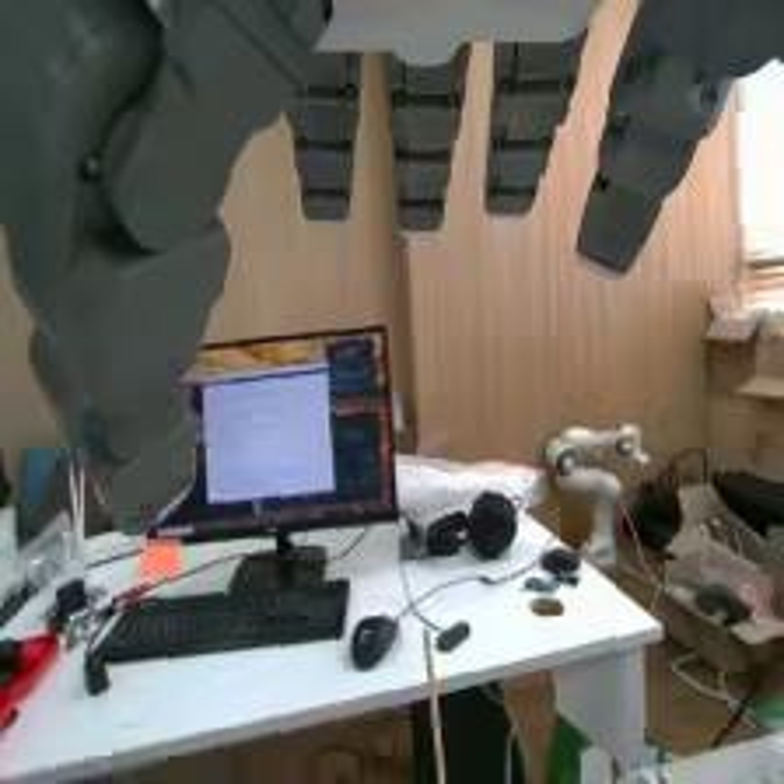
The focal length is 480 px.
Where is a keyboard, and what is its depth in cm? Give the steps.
Position in the image: (313, 614)
Edge pixels: (115, 632), (345, 610)
Apparent size = sqrt((345 - 115)^2 + (632 - 610)^2) = 231 px
Real size: about 41.9 cm
Distance from the camera = focal length * real size / apparent size = 480 * 41.9 / 231 = 87.1 cm
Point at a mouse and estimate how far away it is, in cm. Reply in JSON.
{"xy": [372, 638], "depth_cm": 75.1}
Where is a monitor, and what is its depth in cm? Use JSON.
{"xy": [295, 435], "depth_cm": 102.0}
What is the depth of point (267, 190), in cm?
257.2
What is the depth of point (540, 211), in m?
2.63
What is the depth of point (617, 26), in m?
2.75
